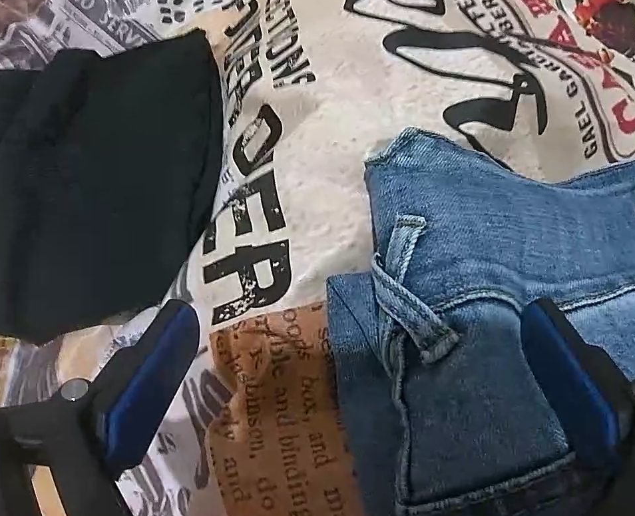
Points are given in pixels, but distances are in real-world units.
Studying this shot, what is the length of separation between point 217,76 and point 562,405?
11.75 inches

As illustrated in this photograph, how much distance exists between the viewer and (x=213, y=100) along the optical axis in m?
0.27

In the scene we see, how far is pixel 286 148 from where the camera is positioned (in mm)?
172

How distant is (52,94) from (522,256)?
361mm

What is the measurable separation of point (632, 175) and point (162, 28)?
0.40m

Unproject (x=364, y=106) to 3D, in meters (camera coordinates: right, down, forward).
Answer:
(0.020, -0.066, 0.171)

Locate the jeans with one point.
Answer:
[522, 295]

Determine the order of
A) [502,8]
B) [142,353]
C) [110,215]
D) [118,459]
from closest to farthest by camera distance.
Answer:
[118,459]
[142,353]
[502,8]
[110,215]

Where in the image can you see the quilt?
(389, 82)

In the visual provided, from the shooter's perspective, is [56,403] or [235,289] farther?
[235,289]

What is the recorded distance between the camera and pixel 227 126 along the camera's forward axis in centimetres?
24.3

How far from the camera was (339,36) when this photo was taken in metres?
0.20

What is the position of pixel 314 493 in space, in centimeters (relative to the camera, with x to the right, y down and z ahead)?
(-0.3, 8.2, 12.5)

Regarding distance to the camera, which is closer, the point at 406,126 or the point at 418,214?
the point at 418,214

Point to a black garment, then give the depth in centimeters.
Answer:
(90, 188), 25.8 centimeters

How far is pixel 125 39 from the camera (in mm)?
327

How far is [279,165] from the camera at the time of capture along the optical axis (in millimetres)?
170

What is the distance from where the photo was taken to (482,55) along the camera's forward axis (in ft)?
0.59

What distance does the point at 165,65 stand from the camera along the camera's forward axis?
29.2 cm
